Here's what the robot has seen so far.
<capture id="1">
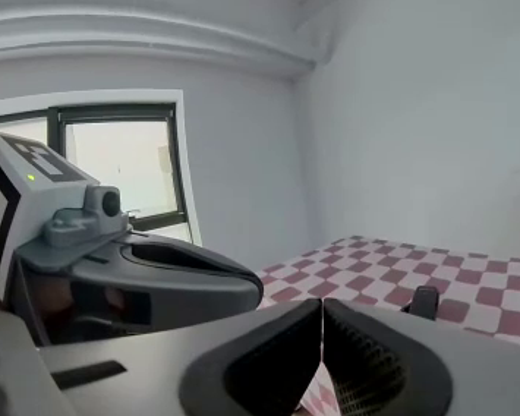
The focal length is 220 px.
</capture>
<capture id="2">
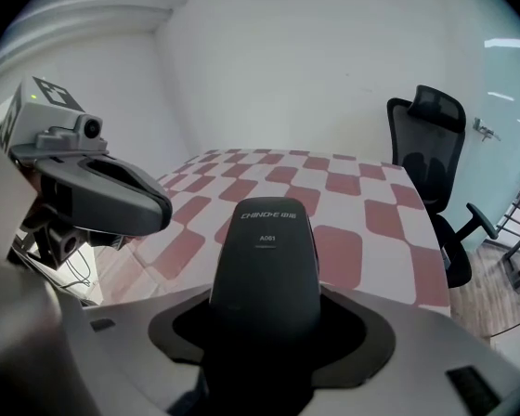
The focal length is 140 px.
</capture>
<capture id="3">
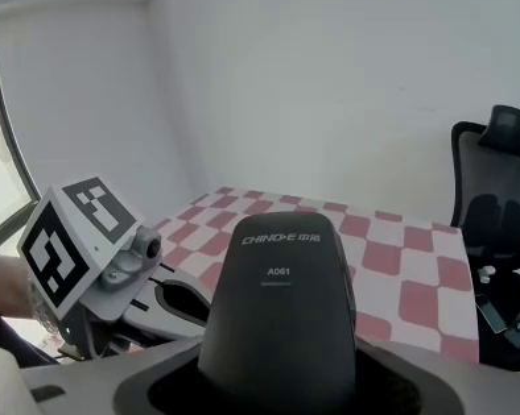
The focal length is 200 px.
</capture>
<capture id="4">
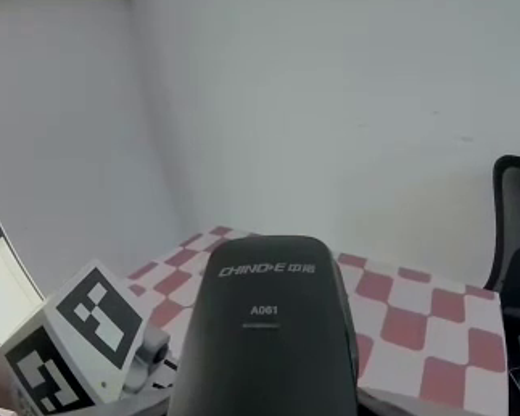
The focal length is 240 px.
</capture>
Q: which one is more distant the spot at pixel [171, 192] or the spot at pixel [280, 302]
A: the spot at pixel [171, 192]
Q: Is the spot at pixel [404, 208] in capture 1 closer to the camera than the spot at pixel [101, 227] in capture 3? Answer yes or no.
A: no
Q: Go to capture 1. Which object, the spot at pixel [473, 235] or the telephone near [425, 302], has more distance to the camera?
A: the spot at pixel [473, 235]
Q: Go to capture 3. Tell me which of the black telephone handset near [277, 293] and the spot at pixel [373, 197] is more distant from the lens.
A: the spot at pixel [373, 197]
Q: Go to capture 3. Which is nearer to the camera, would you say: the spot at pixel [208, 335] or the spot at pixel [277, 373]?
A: the spot at pixel [277, 373]
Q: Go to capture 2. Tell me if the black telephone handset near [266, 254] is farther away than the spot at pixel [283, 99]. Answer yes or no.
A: no
